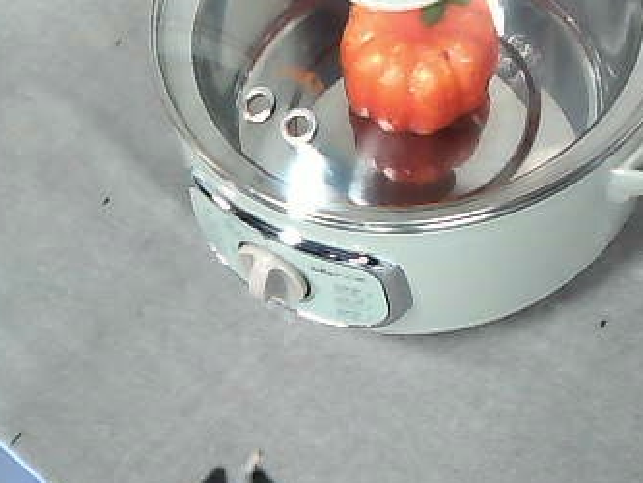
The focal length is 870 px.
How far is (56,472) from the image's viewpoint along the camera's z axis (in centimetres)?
46.6

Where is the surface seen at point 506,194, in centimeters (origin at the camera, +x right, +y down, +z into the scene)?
(7.4, -1.8, 36.3)

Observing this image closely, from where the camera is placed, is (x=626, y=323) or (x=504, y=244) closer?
(x=504, y=244)

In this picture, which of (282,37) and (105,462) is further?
(282,37)

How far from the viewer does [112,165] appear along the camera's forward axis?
55.5cm

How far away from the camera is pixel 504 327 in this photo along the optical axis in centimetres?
47.8

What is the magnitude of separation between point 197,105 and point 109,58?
0.209 m

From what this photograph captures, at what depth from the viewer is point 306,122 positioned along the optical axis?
0.513 meters

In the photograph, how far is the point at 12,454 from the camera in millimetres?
473

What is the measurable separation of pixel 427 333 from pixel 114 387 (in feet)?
0.588

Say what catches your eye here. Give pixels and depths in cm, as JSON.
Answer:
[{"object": "orange pumpkin", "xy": [419, 60], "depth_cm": 43.5}]

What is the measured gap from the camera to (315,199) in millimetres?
376

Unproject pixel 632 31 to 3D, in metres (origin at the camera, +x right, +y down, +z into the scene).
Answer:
(0.139, -0.094, 0.422)

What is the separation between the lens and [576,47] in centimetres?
49.4

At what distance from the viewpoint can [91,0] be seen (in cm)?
62.0

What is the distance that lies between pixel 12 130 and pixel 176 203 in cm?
13.4

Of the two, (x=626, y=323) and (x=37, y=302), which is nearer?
(x=626, y=323)

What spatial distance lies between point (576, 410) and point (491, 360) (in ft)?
0.160
